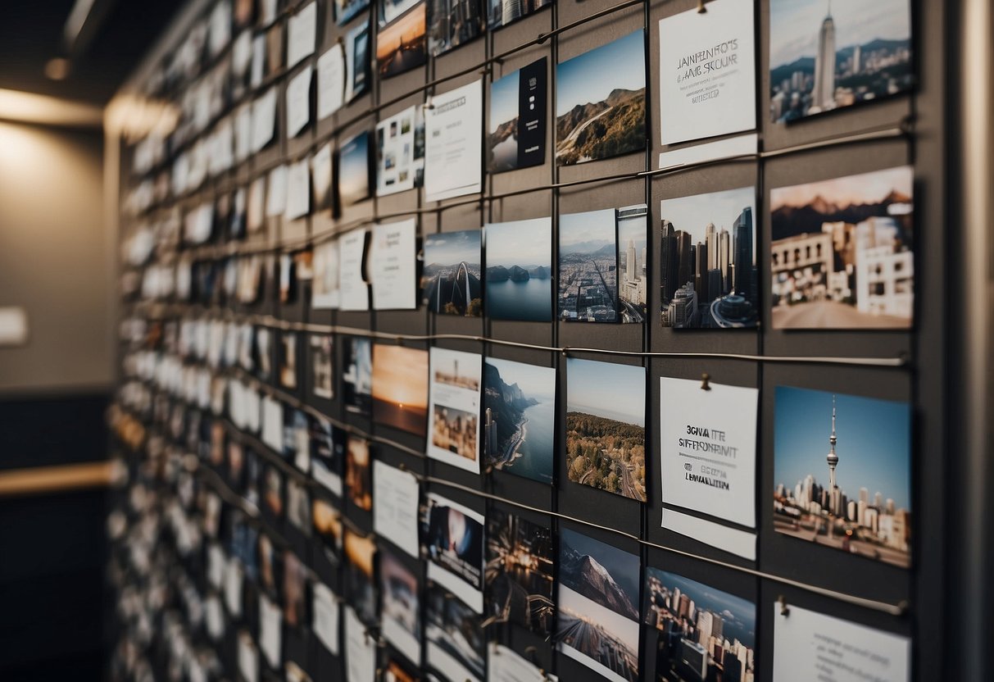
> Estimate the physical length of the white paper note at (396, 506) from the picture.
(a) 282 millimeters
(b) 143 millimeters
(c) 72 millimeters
(b) 143 millimeters
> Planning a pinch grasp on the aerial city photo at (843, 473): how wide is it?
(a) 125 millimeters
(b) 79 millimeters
(a) 125 millimeters
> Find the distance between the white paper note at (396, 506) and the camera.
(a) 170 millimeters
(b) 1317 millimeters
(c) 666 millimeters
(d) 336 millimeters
(b) 1317 millimeters
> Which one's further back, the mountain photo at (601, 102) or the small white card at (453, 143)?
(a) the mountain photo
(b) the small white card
(b) the small white card
